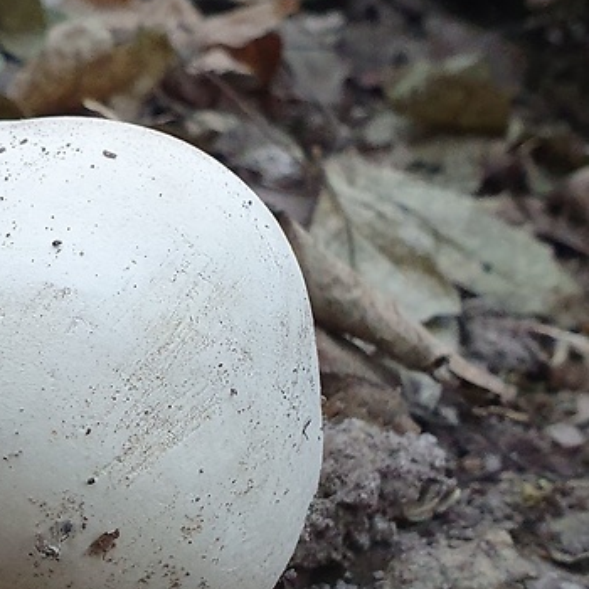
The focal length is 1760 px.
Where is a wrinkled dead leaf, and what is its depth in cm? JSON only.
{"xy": [435, 243], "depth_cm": 59.3}
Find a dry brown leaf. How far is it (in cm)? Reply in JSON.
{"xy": [377, 317], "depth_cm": 50.0}
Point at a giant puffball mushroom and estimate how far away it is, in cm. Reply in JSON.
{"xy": [39, 376], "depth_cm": 37.2}
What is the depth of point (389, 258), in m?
0.571
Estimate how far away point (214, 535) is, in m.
0.381
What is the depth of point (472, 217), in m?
0.606
